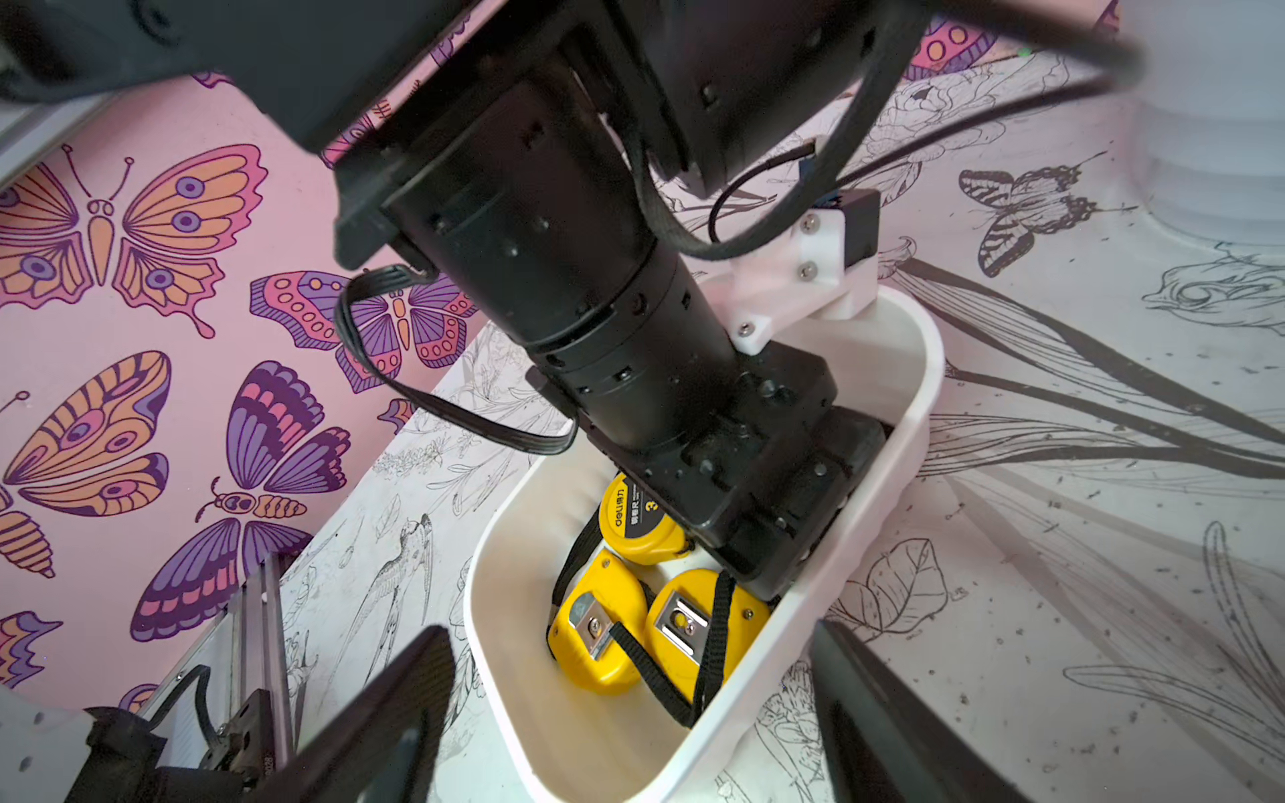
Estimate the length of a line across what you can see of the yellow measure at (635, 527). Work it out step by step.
Real span ~ 5.1 cm
Endpoints: (604, 496), (668, 560)
Span in pixels = sqrt((668 - 604)**2 + (560 - 496)**2) = 91 px
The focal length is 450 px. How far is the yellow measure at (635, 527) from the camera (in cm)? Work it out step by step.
Distance = focal length * real span / span in pixels = 450 * 5.1 / 91 = 25.2 cm
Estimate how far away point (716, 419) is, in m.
0.138
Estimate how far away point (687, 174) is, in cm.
9.6
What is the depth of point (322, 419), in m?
0.583
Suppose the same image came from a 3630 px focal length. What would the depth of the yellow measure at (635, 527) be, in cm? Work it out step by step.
Distance = focal length * real span / span in pixels = 3630 * 5.1 / 91 = 203.4 cm
